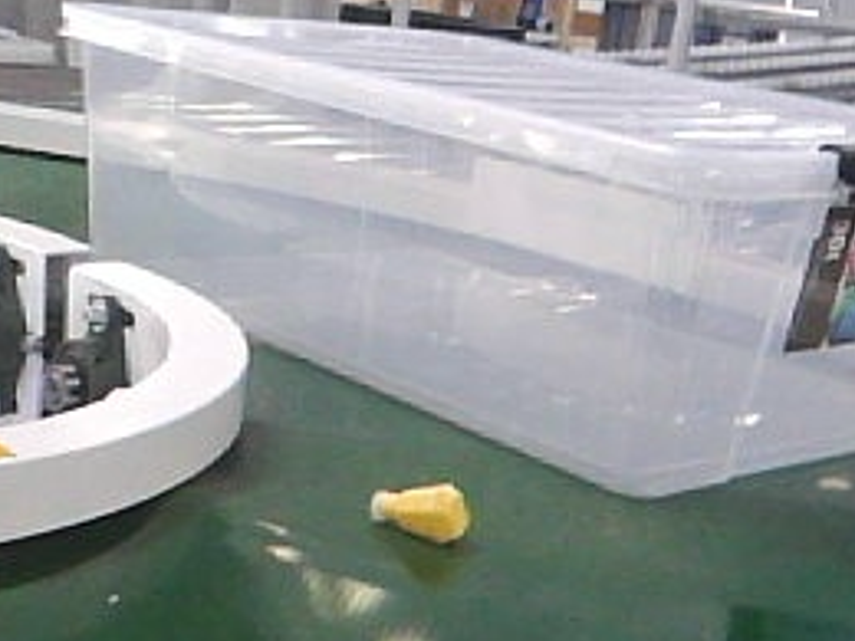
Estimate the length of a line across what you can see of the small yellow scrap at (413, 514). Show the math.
Actual size ≈ 4.4 cm
Edge pixels: (373, 514), (468, 514)
Apparent size = 468 - 373 = 95 px
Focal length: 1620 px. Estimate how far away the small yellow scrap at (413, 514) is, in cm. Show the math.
Depth = focal length × actual size / apparent size = 1620 × 4.4 / 95 = 75.0 cm
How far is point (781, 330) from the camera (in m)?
0.819
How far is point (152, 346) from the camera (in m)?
0.876
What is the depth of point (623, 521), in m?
0.765
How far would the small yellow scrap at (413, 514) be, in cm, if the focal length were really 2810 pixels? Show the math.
Depth = focal length × actual size / apparent size = 2810 × 4.4 / 95 = 130.1 cm
